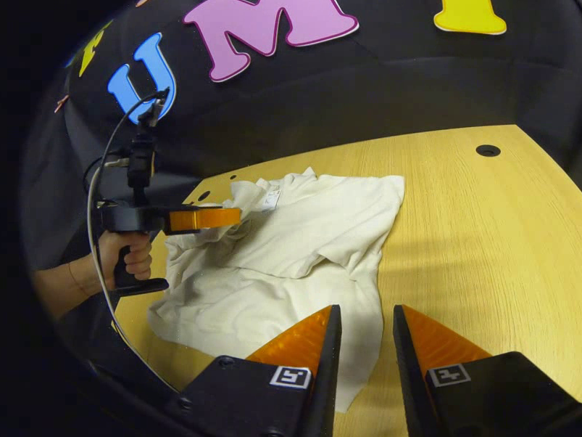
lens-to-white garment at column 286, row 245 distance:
394 mm
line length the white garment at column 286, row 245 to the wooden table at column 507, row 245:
340 mm
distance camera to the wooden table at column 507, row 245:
200 mm
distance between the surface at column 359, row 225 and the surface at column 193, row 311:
321 mm
